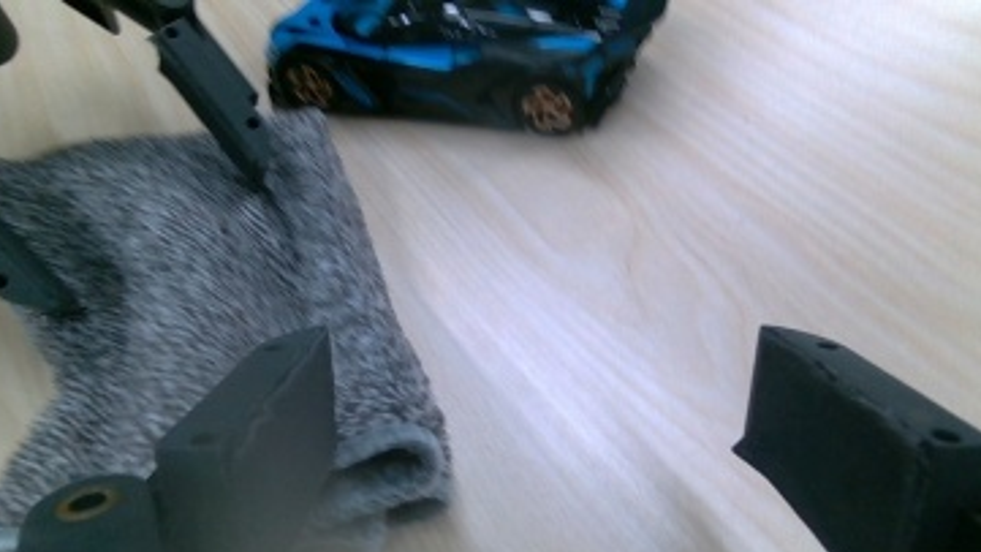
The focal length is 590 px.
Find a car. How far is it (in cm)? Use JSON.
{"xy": [517, 63], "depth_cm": 18.5}
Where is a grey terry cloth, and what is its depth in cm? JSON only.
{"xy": [205, 265], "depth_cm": 13.3}
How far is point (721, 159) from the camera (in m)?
0.186
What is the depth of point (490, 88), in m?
0.194
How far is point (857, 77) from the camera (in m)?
0.199
